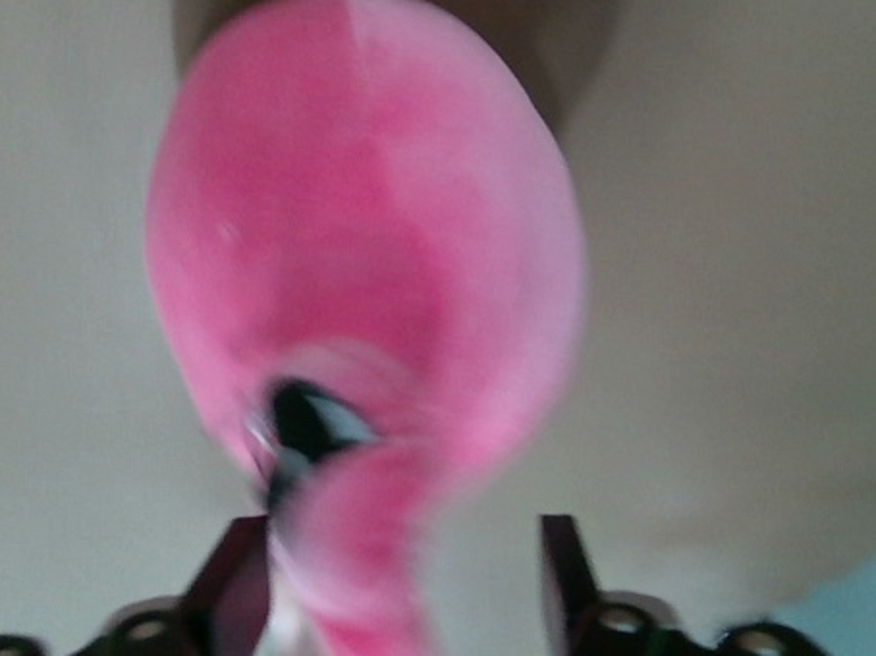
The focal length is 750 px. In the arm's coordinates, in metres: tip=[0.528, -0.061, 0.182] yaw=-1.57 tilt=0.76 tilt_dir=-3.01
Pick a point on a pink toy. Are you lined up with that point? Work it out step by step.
Pink toy: at (363, 228)
Where the gripper would land if it went straight down: (386, 370)
Error right in the image ≈ -0.002 m
Error up in the image ≈ 0.019 m
Image right, in the arm's axes = (cos(yaw), sin(yaw)) = (cos(-1.57), sin(-1.57)) = (0.001, -1.000)
Image up, in the arm's axes = (-sin(yaw), cos(yaw)) = (1.000, 0.001)
Move = error right × image right + error up × image up = -0.002 × (0.001, -1.000) + 0.019 × (1.000, 0.001) = (0.019, 0.002) m
Goal = tip + move = (0.528, -0.061) + (0.019, 0.002) = (0.547, -0.059) m
Length of the move = √(0.019² + 0.002²) = 0.019 m
Lined up (within 0.02 m)? 0.019 < 0.02, so yes
